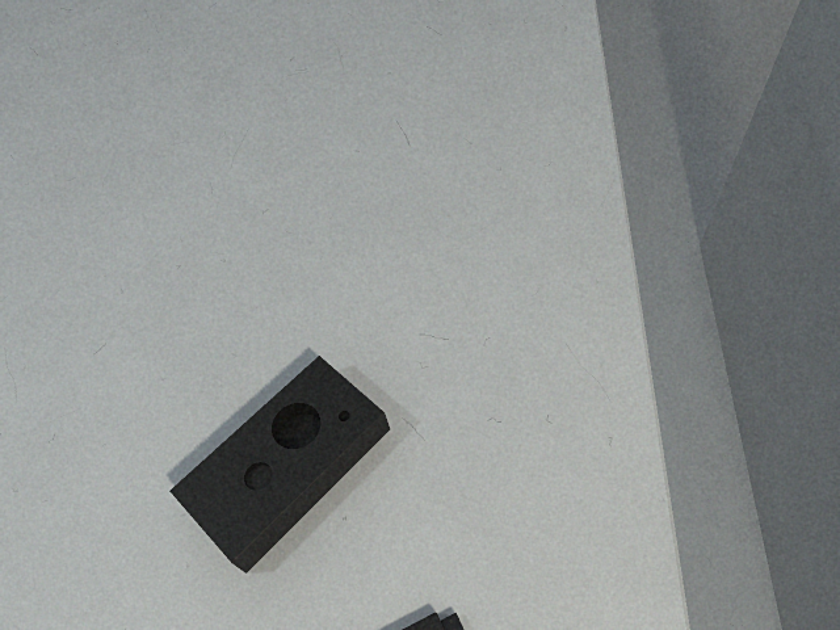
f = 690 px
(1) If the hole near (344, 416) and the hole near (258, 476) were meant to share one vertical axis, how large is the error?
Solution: 4.5 cm
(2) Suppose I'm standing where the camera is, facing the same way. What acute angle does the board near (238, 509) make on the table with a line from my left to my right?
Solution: 46 deg
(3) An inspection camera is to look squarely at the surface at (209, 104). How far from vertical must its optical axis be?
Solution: 0 deg
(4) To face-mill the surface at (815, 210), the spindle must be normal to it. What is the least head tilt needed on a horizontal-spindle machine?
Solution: 0 deg
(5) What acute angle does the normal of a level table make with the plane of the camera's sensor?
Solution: 58 deg
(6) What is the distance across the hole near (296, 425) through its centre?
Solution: 2.2 cm
